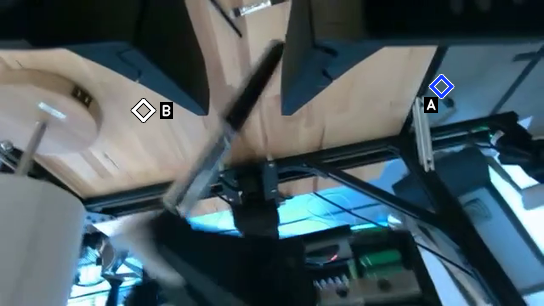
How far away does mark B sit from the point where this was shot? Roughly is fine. 18 in
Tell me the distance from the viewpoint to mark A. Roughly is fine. 21 in
